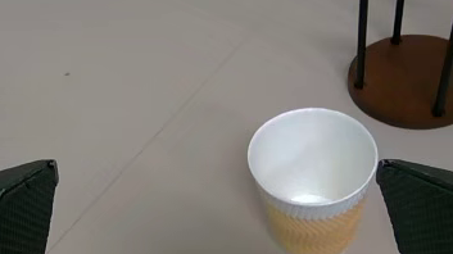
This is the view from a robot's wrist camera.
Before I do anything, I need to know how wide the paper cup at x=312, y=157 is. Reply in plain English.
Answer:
A grasp on the paper cup at x=312, y=157 requires a jaw opening of about 0.067 m.
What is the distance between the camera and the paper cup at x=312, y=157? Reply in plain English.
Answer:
The scene depth at the paper cup at x=312, y=157 is 0.324 m.
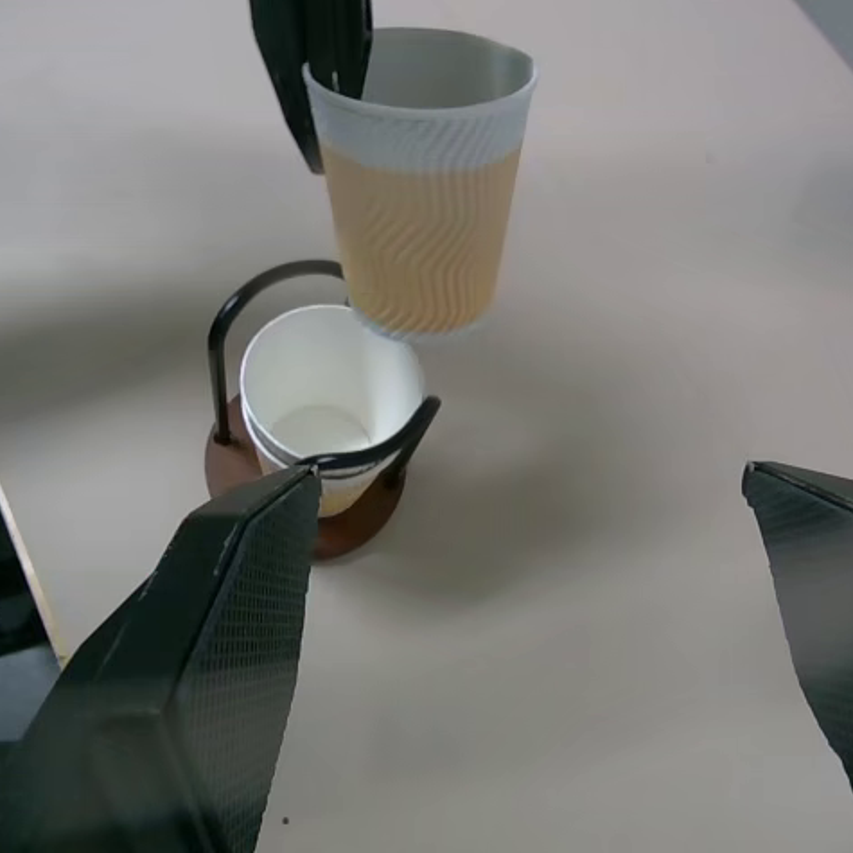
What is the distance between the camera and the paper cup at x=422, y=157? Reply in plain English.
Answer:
The scene depth at the paper cup at x=422, y=157 is 0.196 m.
